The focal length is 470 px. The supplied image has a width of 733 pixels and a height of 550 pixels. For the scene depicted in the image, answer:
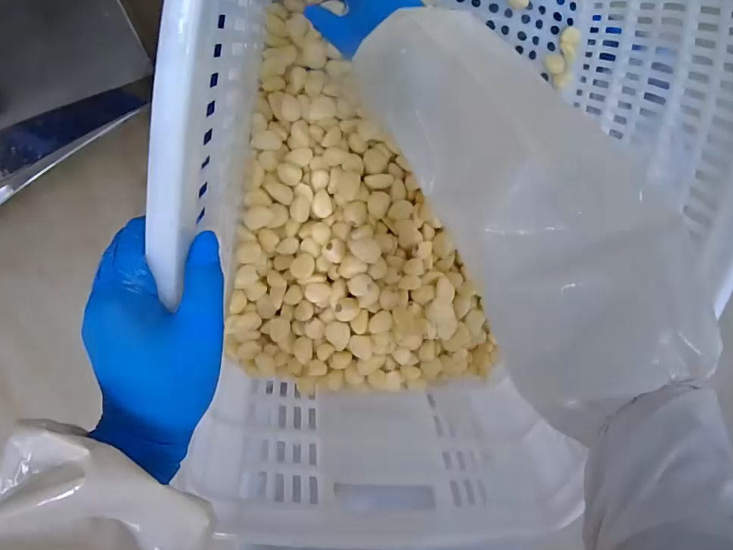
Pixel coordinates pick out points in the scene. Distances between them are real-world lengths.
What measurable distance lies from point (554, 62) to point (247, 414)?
527mm

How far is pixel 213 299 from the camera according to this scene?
0.234m

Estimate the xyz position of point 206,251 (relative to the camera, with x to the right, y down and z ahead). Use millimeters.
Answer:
(-85, -13, 239)

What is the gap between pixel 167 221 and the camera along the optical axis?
0.201 meters

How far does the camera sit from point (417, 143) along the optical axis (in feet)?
1.057

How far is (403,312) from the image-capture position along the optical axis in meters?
0.490

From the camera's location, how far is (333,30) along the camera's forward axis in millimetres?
344

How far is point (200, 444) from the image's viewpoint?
39.6 centimetres

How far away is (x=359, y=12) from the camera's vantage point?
340mm

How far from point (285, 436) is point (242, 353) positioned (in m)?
0.111

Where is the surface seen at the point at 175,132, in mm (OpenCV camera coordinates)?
(-82, -63, 184)

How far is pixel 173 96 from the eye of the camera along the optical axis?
6.96 inches

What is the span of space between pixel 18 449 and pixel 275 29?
42.9cm

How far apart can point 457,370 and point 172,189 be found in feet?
1.493

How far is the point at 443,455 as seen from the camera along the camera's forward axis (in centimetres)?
46.7

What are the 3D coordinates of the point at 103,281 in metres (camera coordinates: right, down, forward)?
(-0.134, 0.003, 0.210)

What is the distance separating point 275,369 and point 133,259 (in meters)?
0.311
